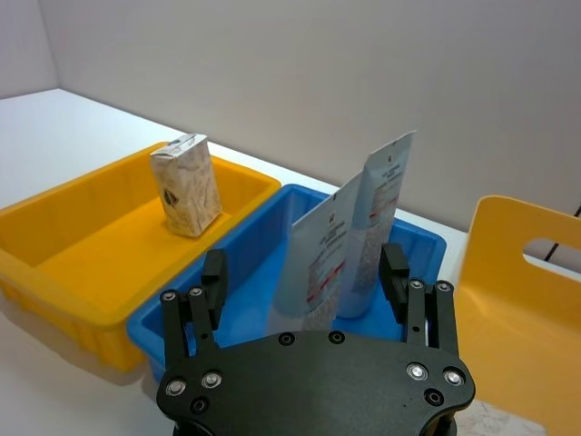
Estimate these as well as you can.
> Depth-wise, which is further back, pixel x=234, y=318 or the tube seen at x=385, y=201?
Pixel x=234, y=318 sits farther back.
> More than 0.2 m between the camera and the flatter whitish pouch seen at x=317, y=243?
no
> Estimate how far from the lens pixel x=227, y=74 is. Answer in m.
Maybe 0.541 m.
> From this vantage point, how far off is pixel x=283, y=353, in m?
Estimated at 0.114 m.
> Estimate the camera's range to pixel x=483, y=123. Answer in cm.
Maybe 41.2 cm.
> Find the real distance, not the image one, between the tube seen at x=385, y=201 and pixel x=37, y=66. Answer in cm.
Approximately 78.3 cm.
